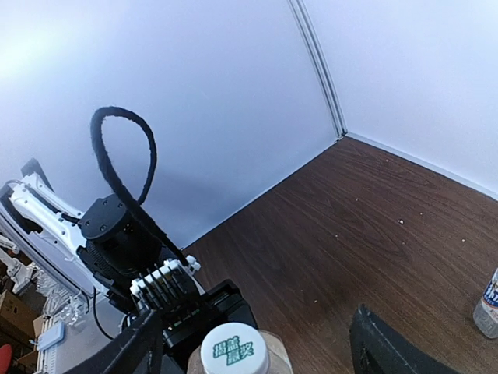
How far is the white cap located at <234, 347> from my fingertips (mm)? 21mm
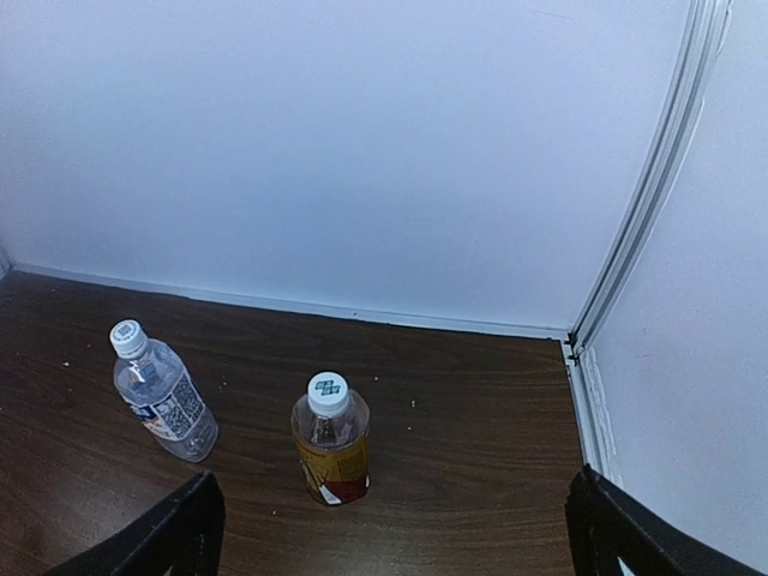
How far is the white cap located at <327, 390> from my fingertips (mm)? 202mm
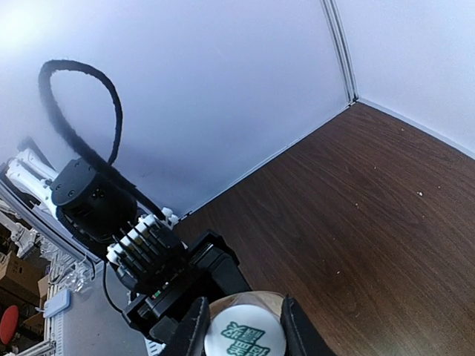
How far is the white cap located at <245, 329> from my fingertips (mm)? 17mm
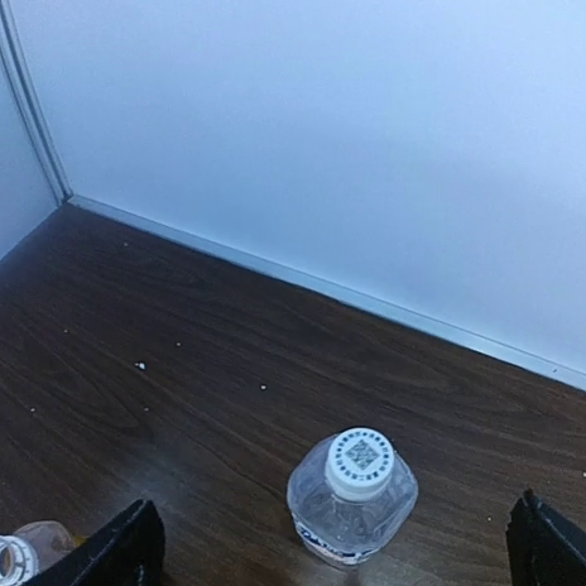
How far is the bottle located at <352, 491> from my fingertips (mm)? 90mm
